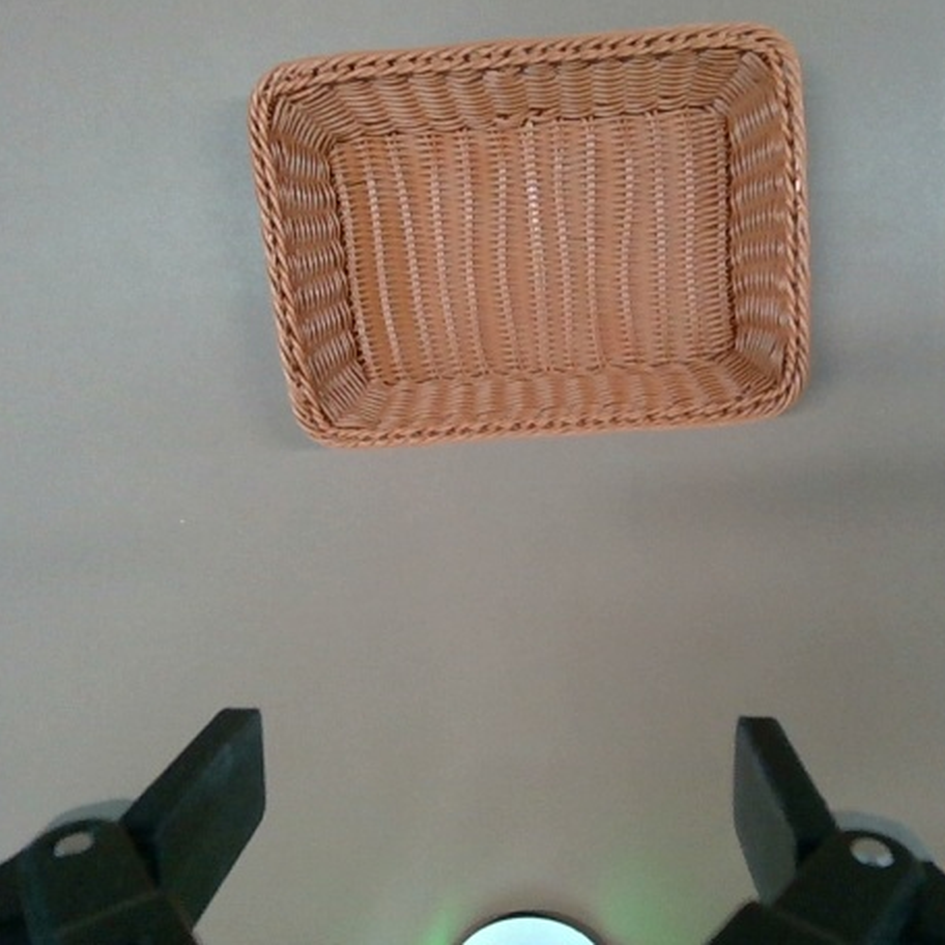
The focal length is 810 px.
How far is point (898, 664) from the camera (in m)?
0.635
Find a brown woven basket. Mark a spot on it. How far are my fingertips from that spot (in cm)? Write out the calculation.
Where the fingertips would meet: pixel (501, 760), depth ≈ 16.4 cm
Brown woven basket: pixel (529, 235), depth ≈ 57.1 cm
Forward = object depth − fingertip depth = 57.1 − 16.4 = 40.7 cm
Right of the fingertips ≈ -0.5 cm
Down from the fingertips ≈ -22.0 cm
Total distance = √(forward² + right² + down²) = √(40.7² + (-0.5)² + (-22.0)²) = 46.3 cm
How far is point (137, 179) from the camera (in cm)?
56.6
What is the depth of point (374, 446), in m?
0.551
